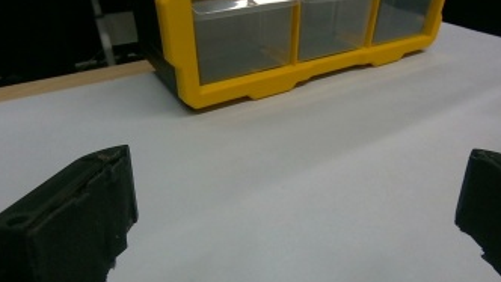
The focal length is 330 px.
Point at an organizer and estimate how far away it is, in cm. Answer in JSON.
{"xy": [248, 29], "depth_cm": 31.8}
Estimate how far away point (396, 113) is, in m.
0.339
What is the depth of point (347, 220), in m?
0.219
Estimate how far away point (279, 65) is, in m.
0.364
